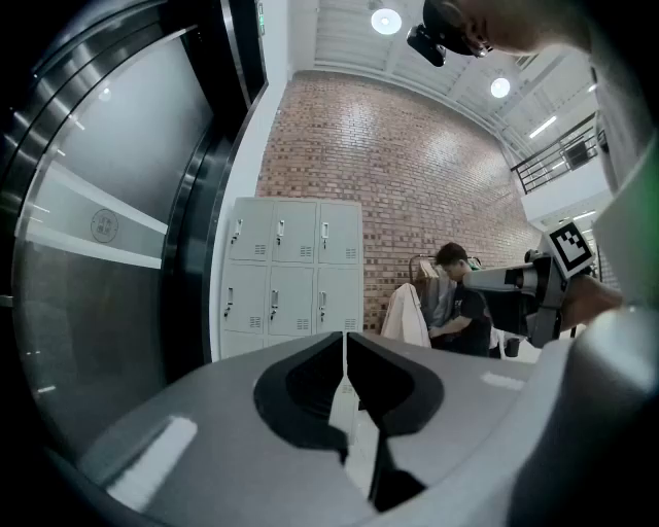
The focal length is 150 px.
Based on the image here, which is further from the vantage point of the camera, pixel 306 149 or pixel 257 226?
pixel 306 149

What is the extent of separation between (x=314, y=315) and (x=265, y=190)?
127.5 centimetres

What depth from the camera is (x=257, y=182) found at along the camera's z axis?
1411 millimetres

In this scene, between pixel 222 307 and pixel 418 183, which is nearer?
pixel 222 307

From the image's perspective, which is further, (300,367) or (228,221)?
(228,221)

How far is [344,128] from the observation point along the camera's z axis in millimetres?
1693

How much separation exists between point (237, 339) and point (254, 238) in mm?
612

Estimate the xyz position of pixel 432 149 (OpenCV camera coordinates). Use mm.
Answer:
(1574, -1709, 1822)

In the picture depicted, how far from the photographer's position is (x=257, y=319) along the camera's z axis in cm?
80.7

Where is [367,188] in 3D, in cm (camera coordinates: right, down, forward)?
(39.1, -76.7, 153.8)

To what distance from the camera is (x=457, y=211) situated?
1.652 metres

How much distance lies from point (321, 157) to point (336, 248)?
1.235 metres

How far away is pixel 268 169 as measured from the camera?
145.4 cm

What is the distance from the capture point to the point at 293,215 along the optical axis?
0.963 meters

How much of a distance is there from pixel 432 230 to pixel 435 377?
190.8 cm

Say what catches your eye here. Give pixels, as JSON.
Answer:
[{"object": "person", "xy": [458, 299]}]

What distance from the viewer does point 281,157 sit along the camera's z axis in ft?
4.921

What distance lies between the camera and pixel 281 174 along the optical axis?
57.47 inches
